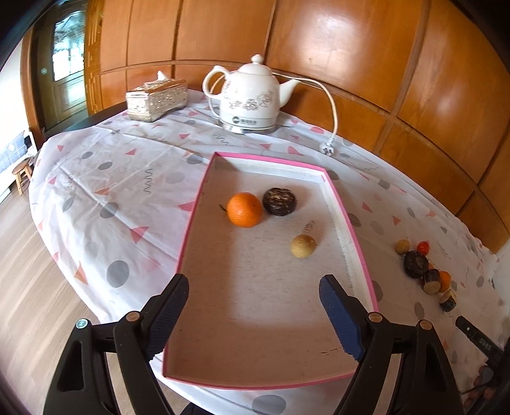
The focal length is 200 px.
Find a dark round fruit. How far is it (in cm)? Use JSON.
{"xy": [280, 200], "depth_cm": 24.0}
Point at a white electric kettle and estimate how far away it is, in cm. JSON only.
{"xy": [251, 95], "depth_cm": 36.2}
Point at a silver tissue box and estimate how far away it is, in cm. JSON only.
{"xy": [156, 99], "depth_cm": 40.8}
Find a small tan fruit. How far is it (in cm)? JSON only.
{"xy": [303, 245], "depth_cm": 20.1}
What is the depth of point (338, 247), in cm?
23.4
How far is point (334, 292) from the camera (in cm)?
9.2
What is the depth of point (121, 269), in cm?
16.9
